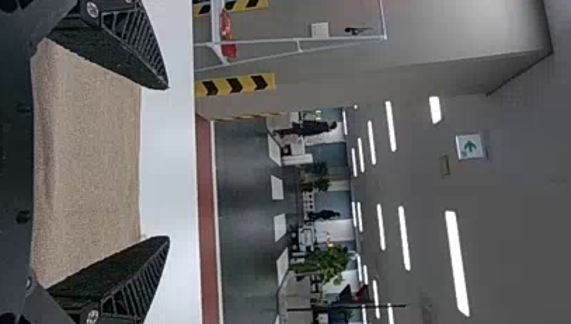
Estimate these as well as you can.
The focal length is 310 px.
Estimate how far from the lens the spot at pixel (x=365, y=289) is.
Looks like 6132 millimetres.

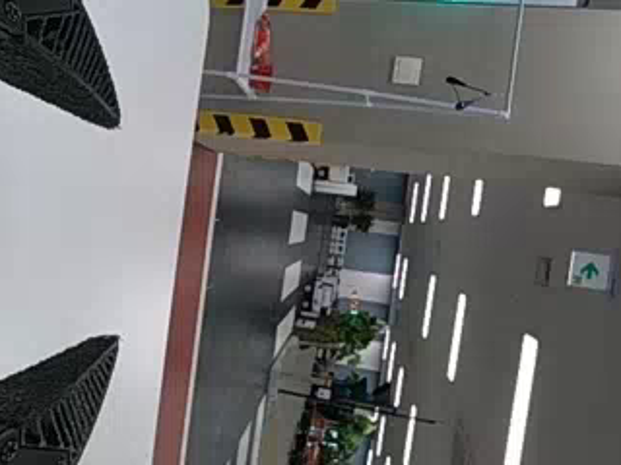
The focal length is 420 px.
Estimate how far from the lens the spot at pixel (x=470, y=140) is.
Looks like 1939 millimetres.

